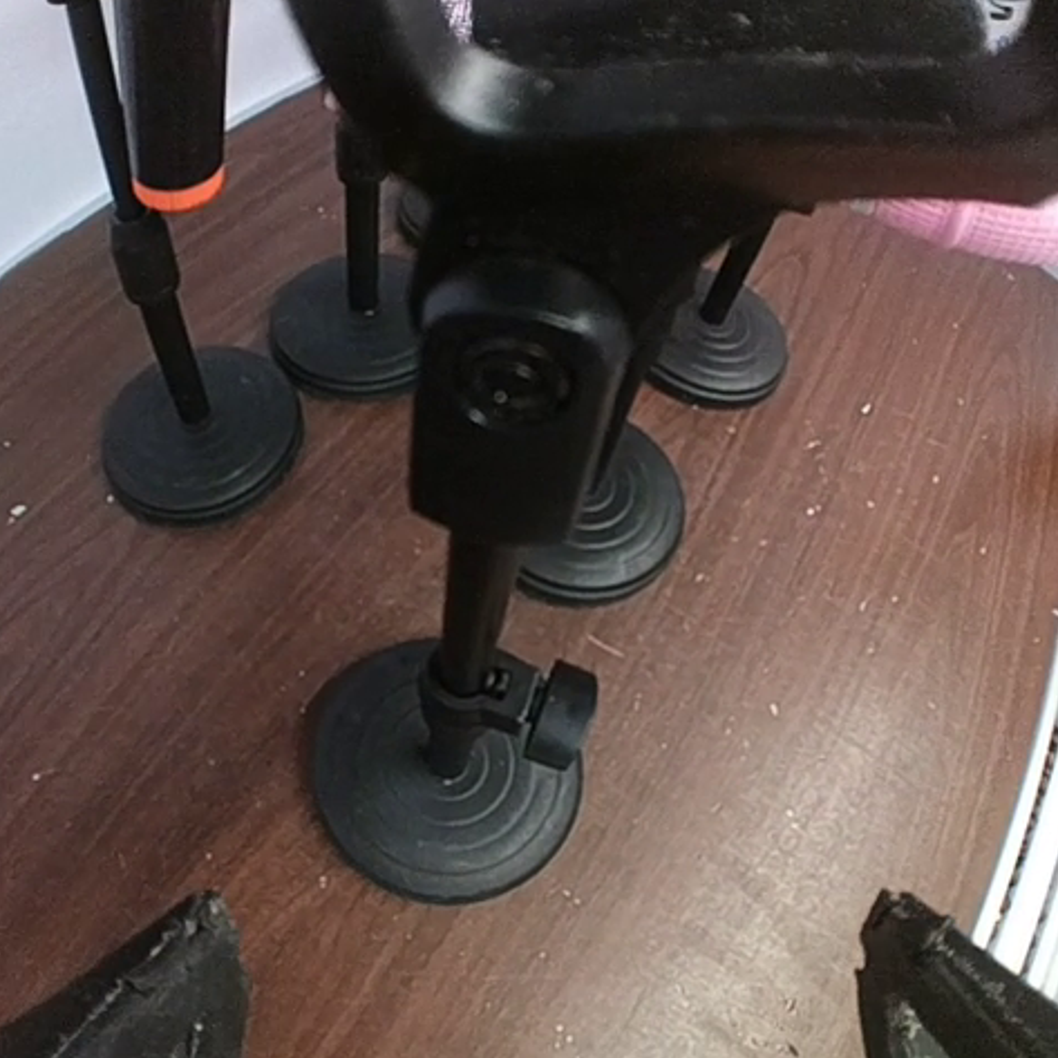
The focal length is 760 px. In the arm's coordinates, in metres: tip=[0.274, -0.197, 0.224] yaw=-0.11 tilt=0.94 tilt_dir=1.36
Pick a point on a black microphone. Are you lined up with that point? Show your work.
Black microphone: pixel (171, 36)
Spot straight below the gripper: (479, 943)
Gap right in the picture: about -0.111 m
Gap up in the picture: about 0.201 m
Picture right, in the arm's axes = (cos(yaw), sin(yaw)) = (cos(-0.11), sin(-0.11)) = (0.994, -0.110)
Picture up, in the arm's axes = (-sin(yaw), cos(yaw)) = (0.110, 0.994)
Move = gap right * picture right + gap up * picture up = -0.111 * (0.994, -0.110) + 0.201 * (0.110, 0.994) = (-0.088, 0.212) m
Target = tip + move = (0.274, -0.197) + (-0.088, 0.212) = (0.186, 0.015) m
Length of the move = sqrt((-0.088)^2 + 0.212^2) = 0.230 m
Lined up (within 0.02 m)? 0.230 >= 0.02, so no
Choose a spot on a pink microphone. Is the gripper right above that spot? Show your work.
Pink microphone: pixel (1041, 233)
Spot straight below the gripper: (479, 943)
Gap right in the picture: about 0.140 m
Gap up in the picture: about 0.169 m
Picture right, in the arm's axes = (cos(yaw), sin(yaw)) = (cos(-0.11), sin(-0.11)) = (0.994, -0.110)
Picture up, in the arm's axes = (-sin(yaw), cos(yaw)) = (0.110, 0.994)
Move = gap right * picture right + gap up * picture up = 0.140 * (0.994, -0.110) + 0.169 * (0.110, 0.994) = (0.158, 0.153) m
Target = tip + move = (0.274, -0.197) + (0.158, 0.153) = (0.432, -0.044) m
Length of the move = sqrt(0.158^2 + 0.153^2) = 0.220 m
Lined up (within 0.02 m)? 0.220 >= 0.02, so no
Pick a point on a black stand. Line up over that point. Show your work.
Black stand: pixel (343, 343)
Spot straight below the gripper: (479, 943)
Gap right in the picture: about -0.090 m
Gap up in the picture: about 0.290 m
Picture right, in the arm's axes = (cos(yaw), sin(yaw)) = (cos(-0.11), sin(-0.11)) = (0.994, -0.110)
Picture up, in the arm's axes = (-sin(yaw), cos(yaw)) = (0.110, 0.994)
Move = gap right * picture right + gap up * picture up = -0.090 * (0.994, -0.110) + 0.290 * (0.110, 0.994) = (-0.058, 0.298) m
Target = tip + move = (0.274, -0.197) + (-0.058, 0.298) = (0.216, 0.101) m
Length of the move = sqrt((-0.058)^2 + 0.298^2) = 0.304 m
Lined up to begin with (within 0.02 m)? 0.304 >= 0.02, so no
